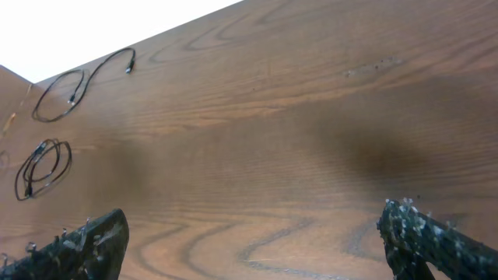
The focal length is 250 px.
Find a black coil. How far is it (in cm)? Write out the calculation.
Pixel: (50, 144)
Endpoints: (16, 194), (68, 142)
Span in the image = √((68 − 16)² + (194 − 142)²) = 74 px
Actual span ≈ 18.4 cm
Depth = focal length × actual span ÷ span in the image = 250 × 18.4 ÷ 74 = 62.2 cm
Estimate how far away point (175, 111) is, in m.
0.530
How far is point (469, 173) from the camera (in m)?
0.279
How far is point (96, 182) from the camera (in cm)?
53.2
